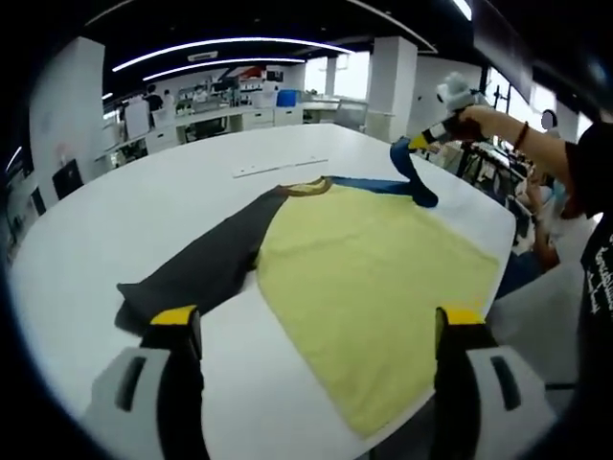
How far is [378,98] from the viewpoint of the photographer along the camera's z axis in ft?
12.234

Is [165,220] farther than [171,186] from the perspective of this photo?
No

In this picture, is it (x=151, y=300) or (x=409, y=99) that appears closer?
(x=151, y=300)

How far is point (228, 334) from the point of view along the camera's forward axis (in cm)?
18.7

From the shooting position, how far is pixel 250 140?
0.804m

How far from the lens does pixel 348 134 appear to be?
97.2 cm

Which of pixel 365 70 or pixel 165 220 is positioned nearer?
pixel 165 220

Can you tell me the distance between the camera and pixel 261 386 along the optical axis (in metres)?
0.146

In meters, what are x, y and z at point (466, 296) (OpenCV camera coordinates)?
(0.230, 0.106, 0.232)

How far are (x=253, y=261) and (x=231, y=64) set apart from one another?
6.898 m

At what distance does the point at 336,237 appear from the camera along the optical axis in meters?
0.325

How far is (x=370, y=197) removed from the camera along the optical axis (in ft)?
1.407

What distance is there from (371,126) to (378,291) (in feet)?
14.125

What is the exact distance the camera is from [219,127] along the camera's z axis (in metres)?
2.719

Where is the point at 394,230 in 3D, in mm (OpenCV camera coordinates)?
(142, 6, 349)

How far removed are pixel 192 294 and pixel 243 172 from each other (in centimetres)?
38.7

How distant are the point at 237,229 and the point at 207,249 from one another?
2.49 inches

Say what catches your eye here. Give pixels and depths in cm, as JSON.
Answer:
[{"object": "brown collar", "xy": [306, 185], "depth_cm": 45.0}, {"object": "table", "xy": [144, 206], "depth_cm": 37.3}, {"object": "blue sleeve", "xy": [407, 172], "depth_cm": 42.2}]
